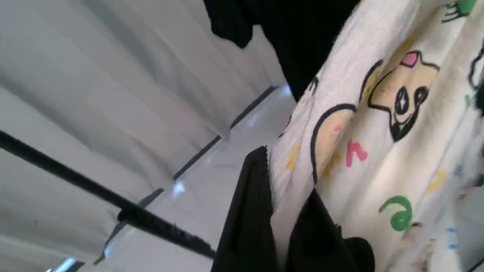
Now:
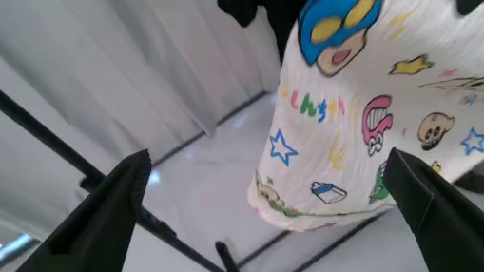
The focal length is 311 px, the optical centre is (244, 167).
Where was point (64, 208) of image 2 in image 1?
[101, 230]
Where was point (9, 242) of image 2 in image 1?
[56, 267]
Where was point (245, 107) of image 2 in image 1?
[256, 105]
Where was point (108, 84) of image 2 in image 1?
[122, 107]
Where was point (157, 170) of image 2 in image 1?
[180, 181]
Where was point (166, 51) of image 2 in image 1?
[171, 66]
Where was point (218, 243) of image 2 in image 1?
hidden
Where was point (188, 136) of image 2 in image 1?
[205, 143]
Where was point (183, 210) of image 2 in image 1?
[212, 215]
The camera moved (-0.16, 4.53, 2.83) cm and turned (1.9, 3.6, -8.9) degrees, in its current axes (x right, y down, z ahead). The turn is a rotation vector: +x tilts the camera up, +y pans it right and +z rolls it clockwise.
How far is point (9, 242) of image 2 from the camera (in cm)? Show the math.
Match in image 1: (56, 267)
Lens distortion: small
With the camera's turn undone = (56, 267) rotated by (-1.9, -3.6, 8.9) degrees = (11, 249)
Parallax in y = 249 - 242 = 7 px, too small to triangulate
Depth ≈ 152.3 cm
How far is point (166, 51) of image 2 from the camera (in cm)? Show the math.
Match in image 1: (171, 66)
Lens distortion: small
With the camera's turn undone = (171, 66) rotated by (-1.9, -3.6, 8.9) degrees = (167, 64)
Parallax in y = 64 - 51 = 13 px
Pixels from centre = 64 - 167 = -103 px
Depth = (focal length · move down - pixels from centre · move ahead) / parallax = (311 · 4.53 - (-103) · 2.83) / 13 = (1408.83 - (-291.49)) / 13 = 1700.32 / 13 = 130.8 cm
